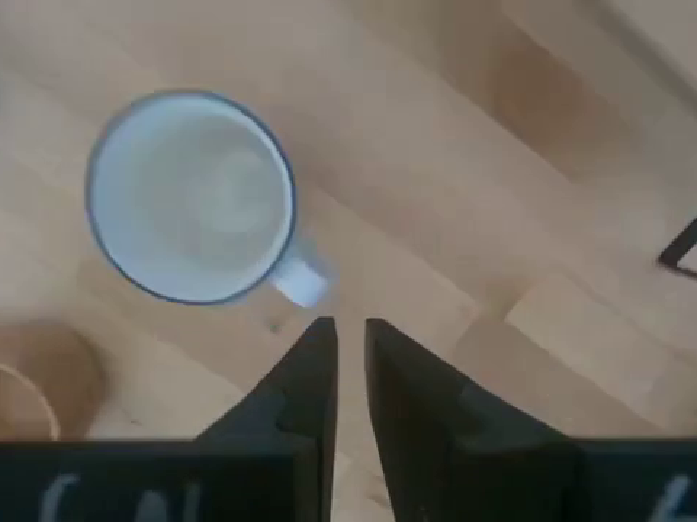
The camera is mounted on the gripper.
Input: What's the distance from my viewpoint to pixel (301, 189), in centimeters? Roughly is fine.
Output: 29 cm
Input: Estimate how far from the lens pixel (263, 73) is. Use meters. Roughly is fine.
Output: 0.27 m
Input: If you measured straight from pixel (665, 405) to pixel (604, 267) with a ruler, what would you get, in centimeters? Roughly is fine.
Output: 11 cm
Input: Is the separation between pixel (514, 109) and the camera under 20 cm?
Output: No
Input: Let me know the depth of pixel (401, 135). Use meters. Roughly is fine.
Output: 0.29 m
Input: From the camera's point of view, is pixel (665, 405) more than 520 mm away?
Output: No
